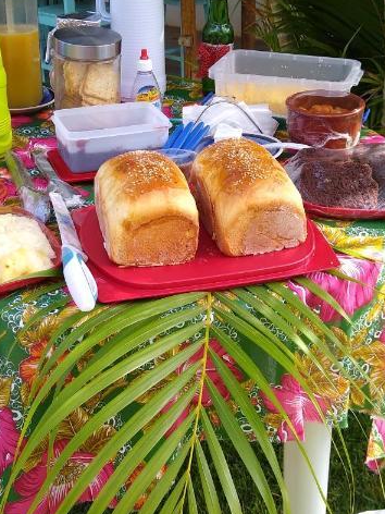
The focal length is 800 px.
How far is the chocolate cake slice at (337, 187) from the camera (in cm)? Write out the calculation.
Endpoints: (297, 183), (377, 186)
Actual size: about 12.8 cm
Size in pixels = sqrt((377 - 297)^2 + (186 - 183)^2) = 80 px
Distance from the camera = focal length * actual size / size in pixels = 800 * 12.8 / 80 = 128.0 cm
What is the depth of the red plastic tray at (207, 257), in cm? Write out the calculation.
Endpoints: (85, 254), (336, 254)
Actual size: about 33.2 cm
Size in pixels = 336 - 85 = 251 px
Distance from the camera = focal length * actual size / size in pixels = 800 * 33.2 / 251 = 105.8 cm
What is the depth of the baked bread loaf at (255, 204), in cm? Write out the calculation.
Endpoints: (239, 137), (239, 257)
Actual size: about 16.4 cm
Size in pixels = 257 - 137 = 120 px
Distance from the camera = focal length * actual size / size in pixels = 800 * 16.4 / 120 = 109.3 cm
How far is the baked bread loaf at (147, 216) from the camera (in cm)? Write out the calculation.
Endpoints: (147, 151), (147, 267)
Actual size: about 15.6 cm
Size in pixels = 267 - 151 = 116 px
Distance from the camera = focal length * actual size / size in pixels = 800 * 15.6 / 116 = 107.6 cm
